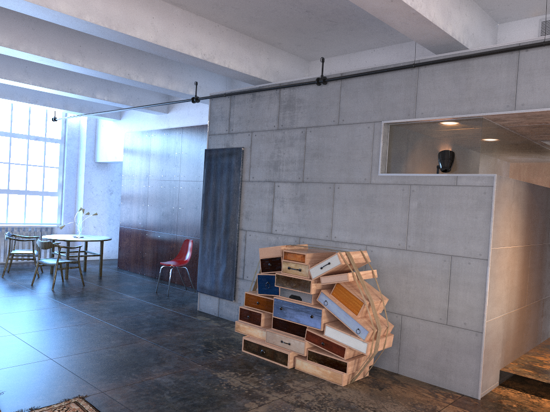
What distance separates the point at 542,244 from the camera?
19.2ft

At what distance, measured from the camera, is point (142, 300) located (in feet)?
25.7

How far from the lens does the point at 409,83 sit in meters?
5.07

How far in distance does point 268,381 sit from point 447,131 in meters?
3.10

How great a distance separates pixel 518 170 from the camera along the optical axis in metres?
5.59

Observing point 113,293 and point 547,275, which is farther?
point 113,293

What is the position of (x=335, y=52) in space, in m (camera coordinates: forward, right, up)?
(6.85, 0.58, 2.37)

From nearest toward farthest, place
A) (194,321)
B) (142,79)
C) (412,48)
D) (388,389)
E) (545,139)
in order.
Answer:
(388,389)
(545,139)
(412,48)
(194,321)
(142,79)

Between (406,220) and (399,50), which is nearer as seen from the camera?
(406,220)

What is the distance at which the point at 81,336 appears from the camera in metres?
5.74

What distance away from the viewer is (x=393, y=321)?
202 inches

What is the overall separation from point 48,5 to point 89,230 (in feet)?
27.6

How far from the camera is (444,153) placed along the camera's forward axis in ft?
15.8

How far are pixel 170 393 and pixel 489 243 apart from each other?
3.23m

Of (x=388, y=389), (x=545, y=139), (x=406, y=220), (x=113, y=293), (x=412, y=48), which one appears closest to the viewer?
(x=388, y=389)

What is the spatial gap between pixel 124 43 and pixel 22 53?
1.68 meters

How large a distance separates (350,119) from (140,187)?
642 centimetres

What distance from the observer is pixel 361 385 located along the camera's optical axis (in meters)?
4.69

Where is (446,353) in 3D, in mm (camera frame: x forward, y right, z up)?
(4741, 1510, -1366)

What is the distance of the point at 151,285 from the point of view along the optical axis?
9.25m

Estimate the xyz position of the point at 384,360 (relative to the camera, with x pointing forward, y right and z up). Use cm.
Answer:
(521, 98, -158)

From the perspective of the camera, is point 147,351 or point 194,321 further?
point 194,321

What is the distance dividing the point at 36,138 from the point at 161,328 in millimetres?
7625
